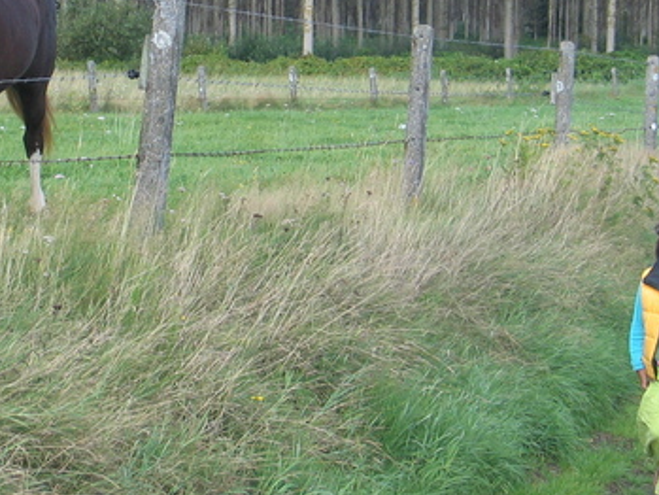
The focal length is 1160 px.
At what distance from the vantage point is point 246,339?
15.5 feet

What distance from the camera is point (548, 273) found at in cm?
749

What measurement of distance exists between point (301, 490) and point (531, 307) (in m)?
3.18

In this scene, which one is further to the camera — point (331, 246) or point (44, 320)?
point (331, 246)

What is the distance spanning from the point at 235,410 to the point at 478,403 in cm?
153

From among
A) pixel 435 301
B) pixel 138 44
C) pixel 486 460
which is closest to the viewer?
pixel 486 460

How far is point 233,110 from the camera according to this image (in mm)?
23655

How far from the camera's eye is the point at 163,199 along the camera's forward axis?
5.41 m

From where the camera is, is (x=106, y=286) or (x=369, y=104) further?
(x=369, y=104)

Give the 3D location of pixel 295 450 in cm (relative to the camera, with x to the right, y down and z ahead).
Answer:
(-13, 75, 438)

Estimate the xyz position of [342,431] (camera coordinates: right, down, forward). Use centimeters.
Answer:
(5, 75, 484)

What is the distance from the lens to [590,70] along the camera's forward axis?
3875 centimetres

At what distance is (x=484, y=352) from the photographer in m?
6.18

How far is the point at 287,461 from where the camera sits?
168 inches

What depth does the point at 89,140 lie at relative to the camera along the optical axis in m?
13.5

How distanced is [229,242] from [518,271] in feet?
7.79

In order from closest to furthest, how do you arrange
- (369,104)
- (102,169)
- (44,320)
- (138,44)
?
(44,320), (102,169), (369,104), (138,44)

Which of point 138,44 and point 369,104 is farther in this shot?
point 138,44

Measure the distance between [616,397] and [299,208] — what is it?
209 cm

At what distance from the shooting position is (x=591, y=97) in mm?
33583

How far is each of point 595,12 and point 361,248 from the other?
142 ft

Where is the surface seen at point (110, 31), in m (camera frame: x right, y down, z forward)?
(-6.78, -6.70, 35.15)

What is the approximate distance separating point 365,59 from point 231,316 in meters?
33.9
